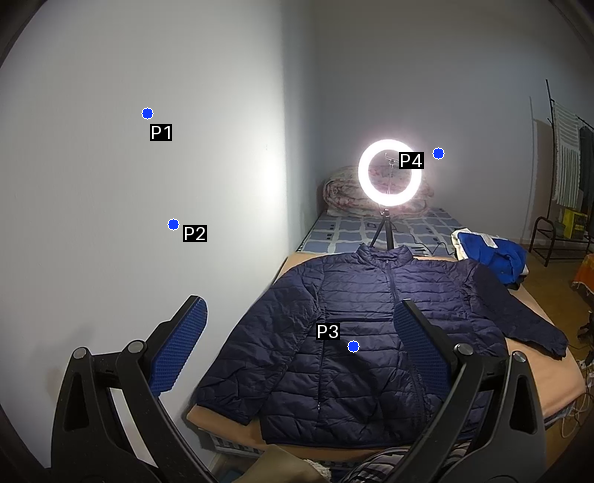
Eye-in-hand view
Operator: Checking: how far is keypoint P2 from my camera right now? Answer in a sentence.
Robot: By my estimate, keypoint P2 is 34.5 cm from the camera.
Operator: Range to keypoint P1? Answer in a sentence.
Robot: Keypoint P1 appears at a camera distance of 25.0 cm.
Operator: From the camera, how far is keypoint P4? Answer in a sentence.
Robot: From the viewpoint of this photo, keypoint P4 is 153.9 cm away.
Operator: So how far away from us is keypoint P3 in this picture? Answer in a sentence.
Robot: The range from the camera to keypoint P3 is 44.6 cm.
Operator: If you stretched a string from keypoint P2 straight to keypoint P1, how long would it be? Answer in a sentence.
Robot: Measured in 3D, the distance from keypoint P2 to keypoint P1 is 18.9 cm.
